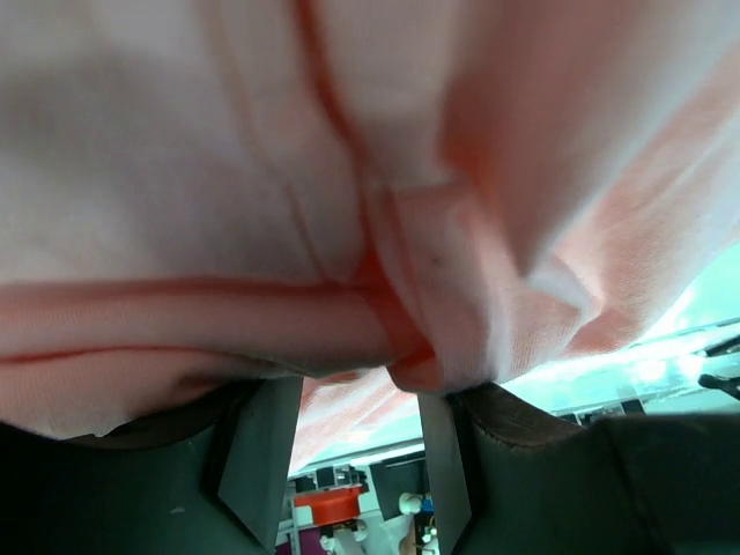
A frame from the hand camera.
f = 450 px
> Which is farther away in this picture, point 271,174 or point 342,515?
Point 342,515.
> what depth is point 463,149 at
~93 mm.
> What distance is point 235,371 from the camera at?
~98 mm.
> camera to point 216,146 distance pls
~85 mm.
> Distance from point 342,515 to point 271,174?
~1046 mm.
